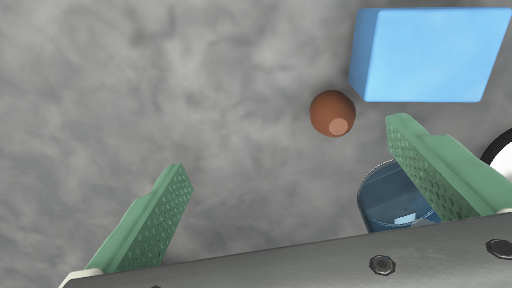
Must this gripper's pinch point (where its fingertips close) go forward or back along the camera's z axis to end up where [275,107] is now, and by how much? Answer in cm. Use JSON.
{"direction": "forward", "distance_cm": 10.9}

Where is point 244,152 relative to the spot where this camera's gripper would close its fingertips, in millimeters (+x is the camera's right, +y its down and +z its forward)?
(-25, 2, 134)

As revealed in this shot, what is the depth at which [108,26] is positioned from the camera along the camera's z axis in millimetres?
239

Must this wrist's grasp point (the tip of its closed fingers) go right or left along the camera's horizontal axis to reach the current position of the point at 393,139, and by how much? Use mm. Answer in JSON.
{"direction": "right", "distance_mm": 52}

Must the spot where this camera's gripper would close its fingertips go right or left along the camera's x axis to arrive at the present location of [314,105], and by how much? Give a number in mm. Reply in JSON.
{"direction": "right", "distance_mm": 35}

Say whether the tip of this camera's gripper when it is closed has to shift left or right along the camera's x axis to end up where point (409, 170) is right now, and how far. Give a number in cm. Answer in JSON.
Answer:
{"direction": "right", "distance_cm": 5.2}

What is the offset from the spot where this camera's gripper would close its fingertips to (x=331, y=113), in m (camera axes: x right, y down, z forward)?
(0.045, -0.030, 0.061)

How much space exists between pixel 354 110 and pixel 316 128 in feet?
0.110

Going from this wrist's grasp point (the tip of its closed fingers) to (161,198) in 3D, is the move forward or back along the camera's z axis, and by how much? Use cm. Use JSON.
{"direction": "back", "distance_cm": 2.2}

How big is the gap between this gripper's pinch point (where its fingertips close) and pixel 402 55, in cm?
10.9

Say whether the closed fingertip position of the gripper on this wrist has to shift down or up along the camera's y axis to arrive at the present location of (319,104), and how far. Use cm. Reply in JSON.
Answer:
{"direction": "up", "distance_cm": 3.9}

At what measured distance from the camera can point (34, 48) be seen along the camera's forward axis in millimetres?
252

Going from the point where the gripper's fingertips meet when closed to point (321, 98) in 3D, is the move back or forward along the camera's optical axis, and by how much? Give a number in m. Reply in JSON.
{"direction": "forward", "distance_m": 0.075}

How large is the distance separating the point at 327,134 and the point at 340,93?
3.7 cm

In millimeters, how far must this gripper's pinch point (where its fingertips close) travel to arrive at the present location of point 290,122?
120

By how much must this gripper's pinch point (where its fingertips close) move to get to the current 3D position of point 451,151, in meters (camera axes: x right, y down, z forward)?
(0.055, -0.004, -0.055)

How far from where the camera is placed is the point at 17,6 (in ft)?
0.777

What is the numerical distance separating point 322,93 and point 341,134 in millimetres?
42

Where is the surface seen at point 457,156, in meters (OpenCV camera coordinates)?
(0.069, 0.004, 0.094)

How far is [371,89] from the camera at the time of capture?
0.633 ft
